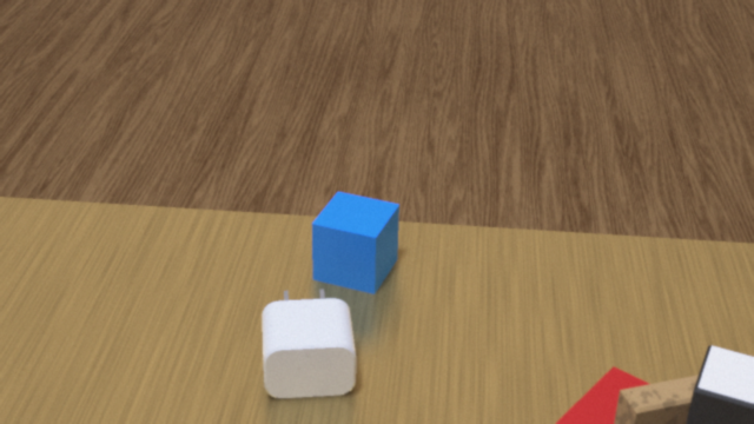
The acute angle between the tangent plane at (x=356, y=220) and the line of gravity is 90°.
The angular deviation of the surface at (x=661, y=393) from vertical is 90°.
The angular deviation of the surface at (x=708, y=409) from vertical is 0°.
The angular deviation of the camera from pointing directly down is 58°.
